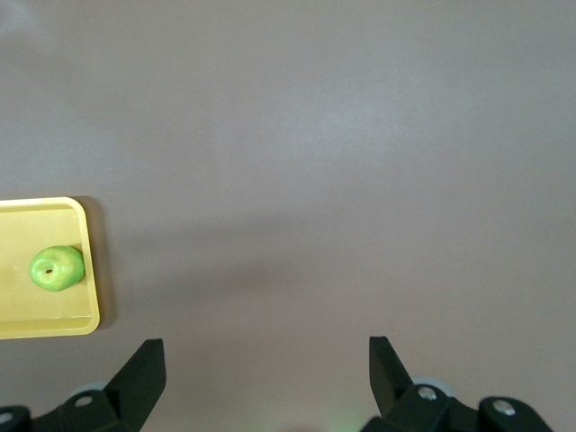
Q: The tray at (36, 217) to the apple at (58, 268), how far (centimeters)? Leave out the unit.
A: 12.6
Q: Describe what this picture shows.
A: A green apple sits in a yellow tray on a plain grey surface, with two black gripper fingers at the bottom of the view.
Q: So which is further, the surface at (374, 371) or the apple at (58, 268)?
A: apple at (58, 268)
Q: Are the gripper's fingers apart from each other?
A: Yes, they are apart.
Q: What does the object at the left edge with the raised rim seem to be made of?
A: Plastic
